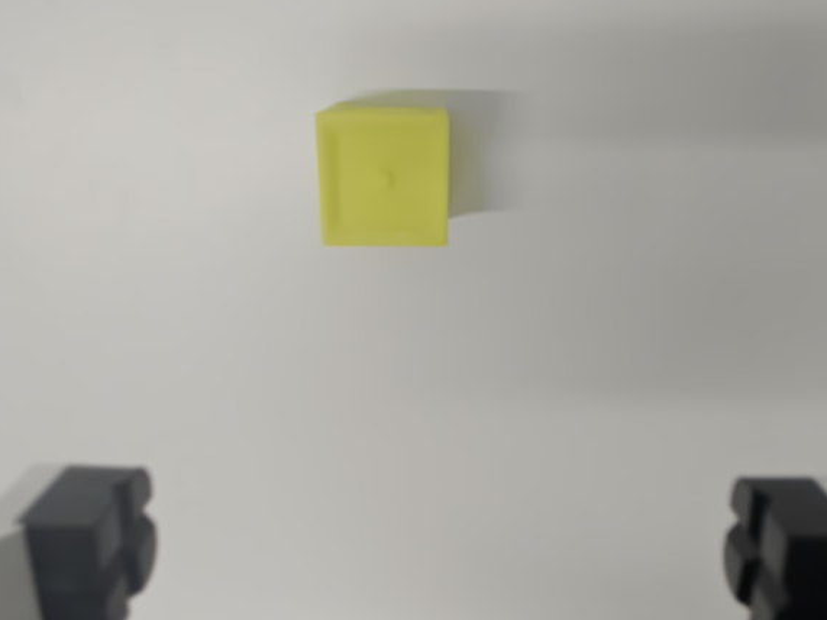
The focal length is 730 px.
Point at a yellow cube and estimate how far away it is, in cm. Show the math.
Pixel: (383, 157)
Endpoints: (382, 107), (382, 245)
Size in pixels = 245 - 107 = 138 px
Physical size ≈ 5.7 cm
Depth = focal length · physical size / size in pixels = 730 · 5.7 / 138 = 30.2 cm
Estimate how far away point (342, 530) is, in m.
0.410
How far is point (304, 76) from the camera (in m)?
0.341
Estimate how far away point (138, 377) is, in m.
0.383
